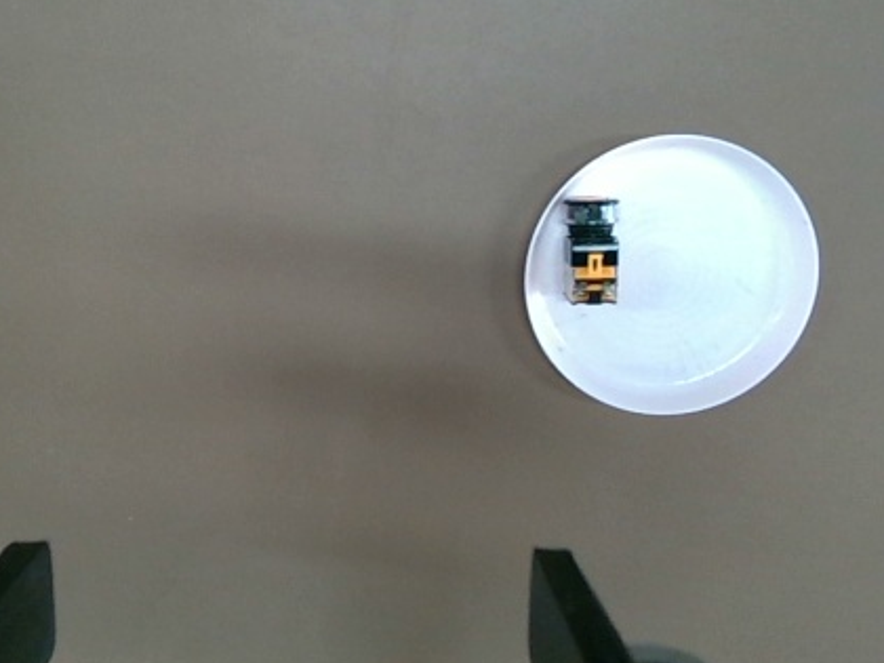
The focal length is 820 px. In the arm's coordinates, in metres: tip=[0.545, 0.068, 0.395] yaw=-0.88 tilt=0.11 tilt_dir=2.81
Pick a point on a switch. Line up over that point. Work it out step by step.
Switch: pixel (590, 251)
Spot straight below the gripper: (387, 258)
Gap right in the image ≈ 0.127 m
Gap up in the image ≈ 0.011 m
Image right, in the arm's axes = (cos(yaw), sin(yaw)) = (cos(-0.88), sin(-0.88)) = (0.637, -0.771)
Image up, in the arm's axes = (-sin(yaw), cos(yaw)) = (0.771, 0.637)
Move = gap right * image right + gap up * image up = 0.127 * (0.637, -0.771) + 0.011 * (0.771, 0.637) = (0.089, -0.091) m
Goal = tip + move = (0.545, 0.068) + (0.089, -0.091) = (0.634, -0.023) m
Length of the move = sqrt(0.089^2 + (-0.091)^2) = 0.127 m
Lined up before moving (within 0.02 m)? 0.127 >= 0.02, so no
